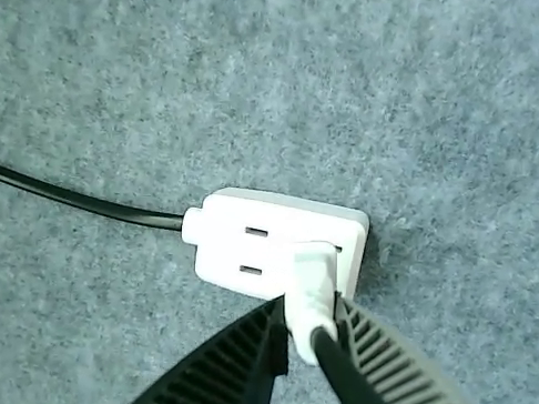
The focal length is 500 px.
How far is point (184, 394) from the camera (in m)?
0.092
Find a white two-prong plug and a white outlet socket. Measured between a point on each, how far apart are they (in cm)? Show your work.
White two-prong plug: at (308, 285), depth ≈ 12.7 cm
White outlet socket: at (256, 244), depth ≈ 15.0 cm
Offset across the image ≈ 1.9 cm
Depth offset = 15.0 - 12.7 = 2.3 cm
Total distance = √(offset across the image² + depth offset²) = √(1.9² + 2.3²) = 3.0 cm
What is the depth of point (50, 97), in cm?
16.1
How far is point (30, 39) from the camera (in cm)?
15.6
